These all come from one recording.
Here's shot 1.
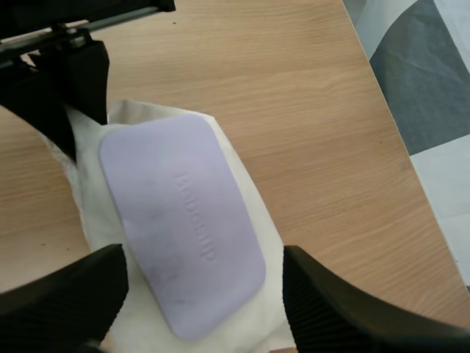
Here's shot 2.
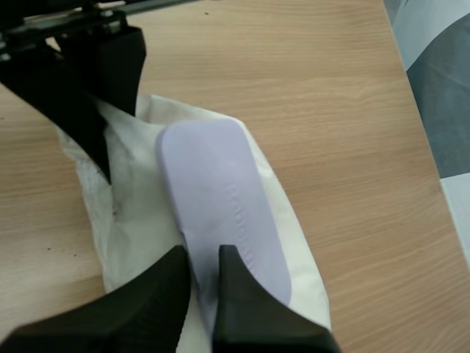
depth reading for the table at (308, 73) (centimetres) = 28.3
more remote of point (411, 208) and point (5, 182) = point (411, 208)
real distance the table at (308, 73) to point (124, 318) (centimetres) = 27.8
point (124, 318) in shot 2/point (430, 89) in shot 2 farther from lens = point (430, 89) in shot 2
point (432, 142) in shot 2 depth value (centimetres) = 32.3
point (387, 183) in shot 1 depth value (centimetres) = 31.7
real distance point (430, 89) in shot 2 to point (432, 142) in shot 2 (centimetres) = 6.2
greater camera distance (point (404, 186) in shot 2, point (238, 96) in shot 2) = point (404, 186) in shot 2
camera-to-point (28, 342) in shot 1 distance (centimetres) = 6.4
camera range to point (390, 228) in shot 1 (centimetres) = 30.2
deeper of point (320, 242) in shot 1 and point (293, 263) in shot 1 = point (320, 242) in shot 1
